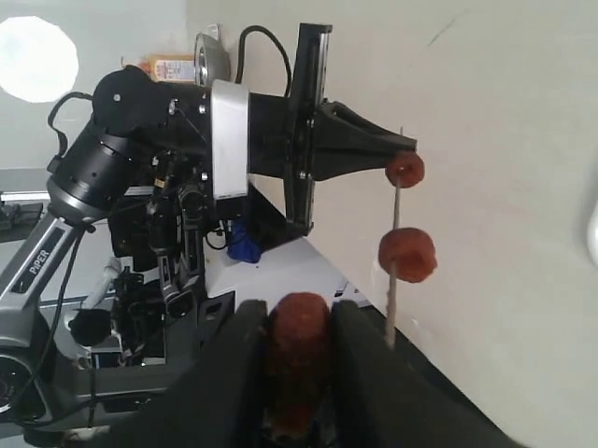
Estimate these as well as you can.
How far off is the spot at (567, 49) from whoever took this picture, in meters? roughly 0.351 m
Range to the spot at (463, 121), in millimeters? roughly 457 mm
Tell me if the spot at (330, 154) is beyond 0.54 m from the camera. no
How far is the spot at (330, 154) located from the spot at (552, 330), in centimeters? roughly 24.2 cm
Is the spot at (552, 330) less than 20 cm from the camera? no
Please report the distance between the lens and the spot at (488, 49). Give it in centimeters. roughly 42.4 cm
